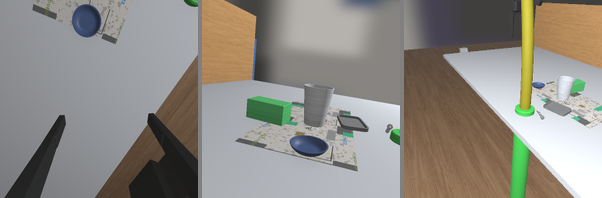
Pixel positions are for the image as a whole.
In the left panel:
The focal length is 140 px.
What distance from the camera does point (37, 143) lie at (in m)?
0.560

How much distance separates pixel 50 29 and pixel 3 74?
211mm

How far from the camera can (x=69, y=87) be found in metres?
0.464

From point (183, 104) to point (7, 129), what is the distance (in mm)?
1286

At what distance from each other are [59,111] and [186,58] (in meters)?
0.445

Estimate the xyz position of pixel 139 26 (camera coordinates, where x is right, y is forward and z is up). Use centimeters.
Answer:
(11.2, 39.2, 20.3)

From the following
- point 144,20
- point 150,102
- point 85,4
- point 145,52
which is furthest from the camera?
point 150,102

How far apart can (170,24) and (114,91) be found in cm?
24.5

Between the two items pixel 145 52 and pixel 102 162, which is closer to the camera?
pixel 145 52

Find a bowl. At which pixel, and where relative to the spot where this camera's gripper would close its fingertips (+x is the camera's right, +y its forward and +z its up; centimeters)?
(86,20), offset (-4.3, 20.1, 23.9)

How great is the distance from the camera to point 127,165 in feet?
5.001

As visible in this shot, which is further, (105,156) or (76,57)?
(105,156)

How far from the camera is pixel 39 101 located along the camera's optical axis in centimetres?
48.6

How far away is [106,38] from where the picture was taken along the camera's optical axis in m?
0.403

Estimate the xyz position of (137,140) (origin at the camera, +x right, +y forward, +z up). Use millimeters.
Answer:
(382, 1388, -410)

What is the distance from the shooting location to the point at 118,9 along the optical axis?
0.375m

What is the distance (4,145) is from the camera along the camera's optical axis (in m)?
0.564

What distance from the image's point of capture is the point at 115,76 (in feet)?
1.472
